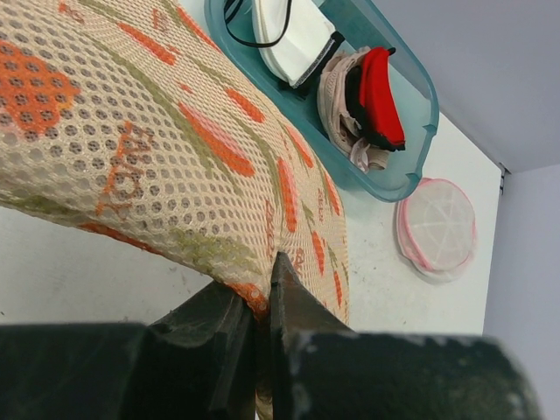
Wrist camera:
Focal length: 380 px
Point (395, 304) is farther from the camera than point (326, 215) by 15.3 inches.
Point (502, 269) is farther from the camera than point (545, 72) by 6.9 inches.
Point (275, 289) is farther from the camera than point (224, 340) by 1.3 inches.
